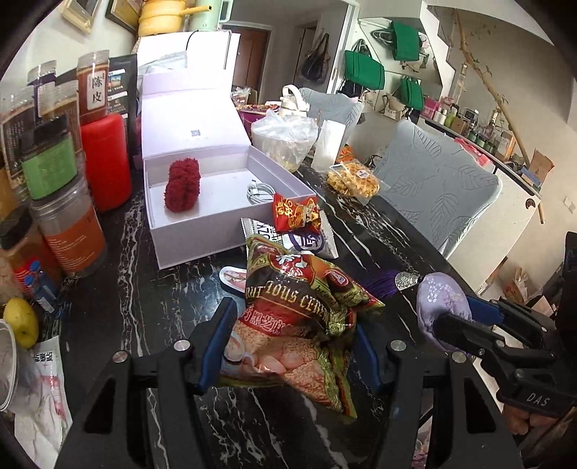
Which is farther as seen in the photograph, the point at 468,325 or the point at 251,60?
the point at 251,60

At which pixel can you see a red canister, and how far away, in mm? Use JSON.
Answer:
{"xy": [106, 159], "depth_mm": 233}

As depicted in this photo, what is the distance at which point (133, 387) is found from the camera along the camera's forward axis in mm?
51

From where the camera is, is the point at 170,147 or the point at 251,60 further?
the point at 251,60

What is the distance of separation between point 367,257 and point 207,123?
0.403m

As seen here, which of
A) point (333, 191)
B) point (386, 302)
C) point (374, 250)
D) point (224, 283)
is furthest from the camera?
point (333, 191)

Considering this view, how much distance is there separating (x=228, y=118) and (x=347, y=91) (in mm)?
1831

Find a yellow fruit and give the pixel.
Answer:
(22, 321)

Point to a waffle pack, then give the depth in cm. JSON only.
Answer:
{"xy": [353, 180], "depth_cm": 40.7}

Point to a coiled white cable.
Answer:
[261,191]

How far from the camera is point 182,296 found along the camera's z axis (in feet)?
0.692

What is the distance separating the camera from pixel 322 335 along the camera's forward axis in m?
0.086

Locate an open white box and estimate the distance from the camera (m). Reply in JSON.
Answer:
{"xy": [224, 231], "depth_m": 0.253}

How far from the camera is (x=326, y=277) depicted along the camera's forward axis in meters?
0.092

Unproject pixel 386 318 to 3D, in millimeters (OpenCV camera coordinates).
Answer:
(119, 88, 236)

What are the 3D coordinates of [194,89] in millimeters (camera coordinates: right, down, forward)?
(-231, -386, 417)

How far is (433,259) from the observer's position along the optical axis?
345mm

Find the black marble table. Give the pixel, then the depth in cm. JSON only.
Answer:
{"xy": [144, 289], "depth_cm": 20.5}

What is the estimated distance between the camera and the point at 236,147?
41.1 centimetres

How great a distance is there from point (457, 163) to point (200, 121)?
2.402 feet

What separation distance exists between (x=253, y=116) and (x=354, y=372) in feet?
2.025

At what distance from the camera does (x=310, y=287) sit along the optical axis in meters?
0.086

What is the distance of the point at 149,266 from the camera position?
0.748 feet
